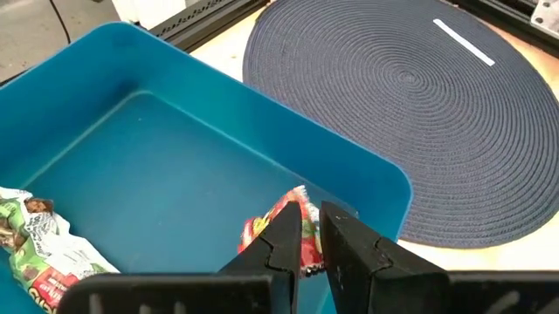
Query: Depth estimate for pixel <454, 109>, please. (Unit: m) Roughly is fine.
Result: 0.31 m
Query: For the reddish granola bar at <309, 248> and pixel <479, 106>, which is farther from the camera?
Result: pixel <479, 106>
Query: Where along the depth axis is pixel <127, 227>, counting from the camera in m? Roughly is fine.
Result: 0.21 m
